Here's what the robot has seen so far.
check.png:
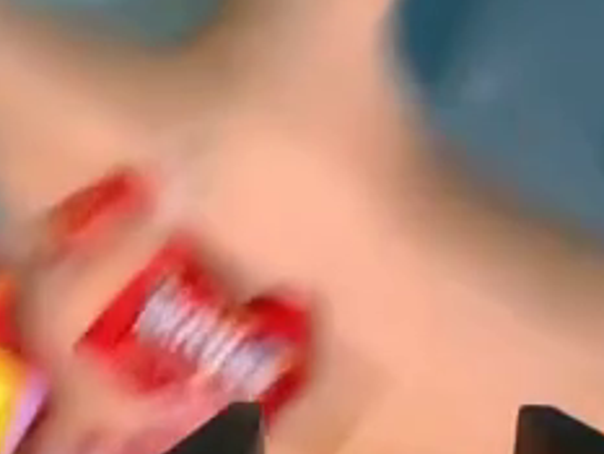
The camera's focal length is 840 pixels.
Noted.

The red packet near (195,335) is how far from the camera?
30.5 cm
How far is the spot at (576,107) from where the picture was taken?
32.4 cm
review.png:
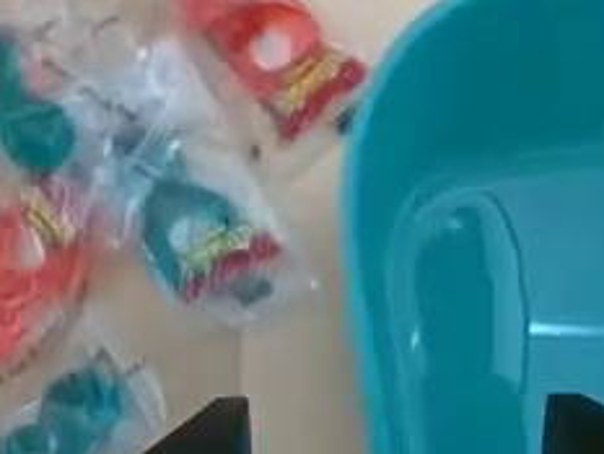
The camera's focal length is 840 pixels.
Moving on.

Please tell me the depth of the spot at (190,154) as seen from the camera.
21.4 cm
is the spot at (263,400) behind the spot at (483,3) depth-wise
Yep
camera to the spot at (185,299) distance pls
21.0 cm
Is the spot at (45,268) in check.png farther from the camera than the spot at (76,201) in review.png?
Yep
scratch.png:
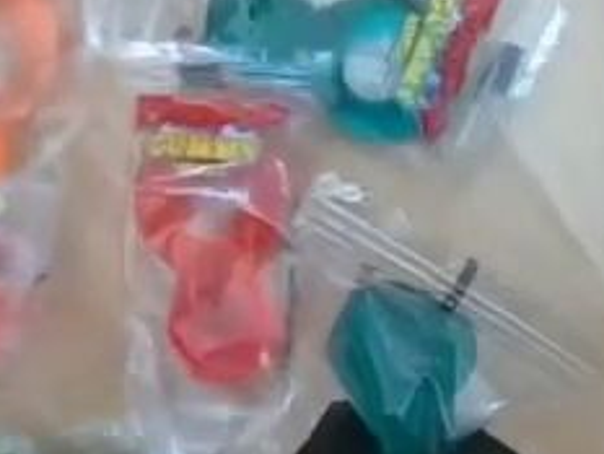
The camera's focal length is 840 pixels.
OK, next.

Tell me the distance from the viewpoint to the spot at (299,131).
14.9 cm
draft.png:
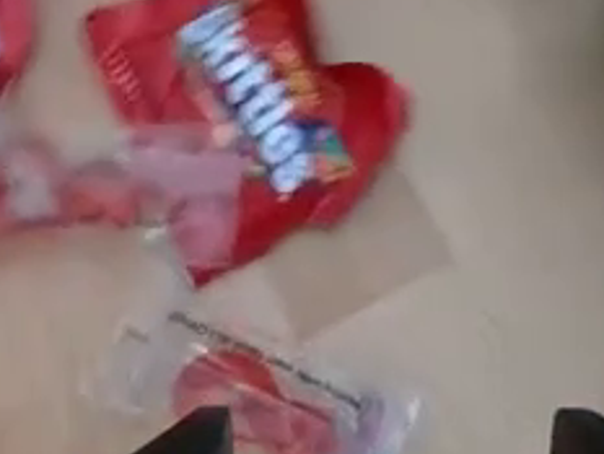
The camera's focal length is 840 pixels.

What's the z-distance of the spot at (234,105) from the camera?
22.0 cm
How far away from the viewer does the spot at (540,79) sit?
24.5 cm
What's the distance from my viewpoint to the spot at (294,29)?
22.4 cm
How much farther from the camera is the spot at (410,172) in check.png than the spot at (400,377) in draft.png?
10.7 cm
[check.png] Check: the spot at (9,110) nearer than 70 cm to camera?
Yep
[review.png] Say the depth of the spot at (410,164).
20.1 cm
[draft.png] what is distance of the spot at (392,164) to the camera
23.4 cm
